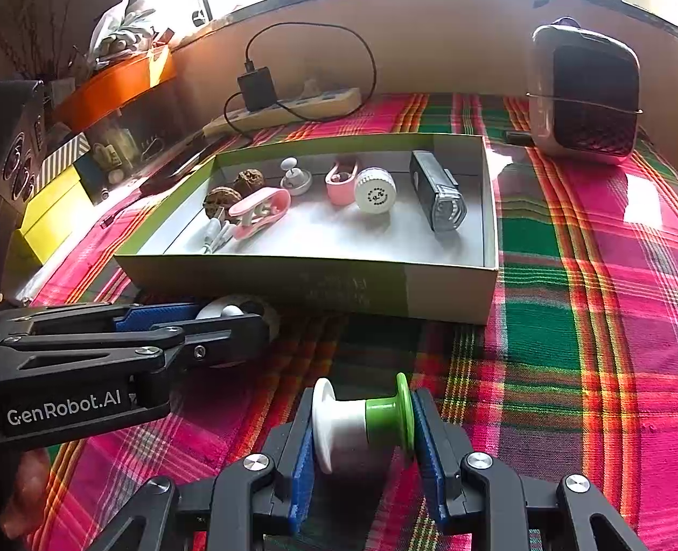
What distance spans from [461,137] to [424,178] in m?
0.06

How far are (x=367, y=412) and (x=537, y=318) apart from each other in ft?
0.32

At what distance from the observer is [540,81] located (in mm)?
211

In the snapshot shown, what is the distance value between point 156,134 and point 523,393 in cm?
70.0

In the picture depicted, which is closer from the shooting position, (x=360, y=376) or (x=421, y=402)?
(x=421, y=402)

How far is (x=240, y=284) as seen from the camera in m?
0.17

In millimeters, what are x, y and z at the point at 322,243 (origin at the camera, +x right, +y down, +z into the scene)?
(-11, -20, 208)

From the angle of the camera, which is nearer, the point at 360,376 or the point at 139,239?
the point at 360,376

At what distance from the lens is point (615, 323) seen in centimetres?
12.2

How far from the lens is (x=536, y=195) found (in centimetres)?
20.9

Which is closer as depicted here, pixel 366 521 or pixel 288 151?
pixel 366 521

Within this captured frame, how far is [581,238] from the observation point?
0.17m

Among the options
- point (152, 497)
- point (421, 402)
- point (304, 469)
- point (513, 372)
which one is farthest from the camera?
point (513, 372)

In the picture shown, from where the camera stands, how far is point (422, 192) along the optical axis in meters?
0.20

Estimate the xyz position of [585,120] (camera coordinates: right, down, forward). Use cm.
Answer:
(20.8, -14.5, 20.6)

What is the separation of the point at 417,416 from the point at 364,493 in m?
0.04

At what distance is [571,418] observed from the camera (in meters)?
0.10

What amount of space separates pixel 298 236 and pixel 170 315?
9.9 centimetres

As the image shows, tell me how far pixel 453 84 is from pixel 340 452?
1.756ft

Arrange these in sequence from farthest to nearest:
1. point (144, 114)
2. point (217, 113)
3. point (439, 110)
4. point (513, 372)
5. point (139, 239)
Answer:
point (217, 113)
point (144, 114)
point (439, 110)
point (139, 239)
point (513, 372)

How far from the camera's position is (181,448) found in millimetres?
126

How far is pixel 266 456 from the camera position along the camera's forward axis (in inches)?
2.96

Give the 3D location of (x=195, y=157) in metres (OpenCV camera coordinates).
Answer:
(-0.194, -0.163, 0.398)
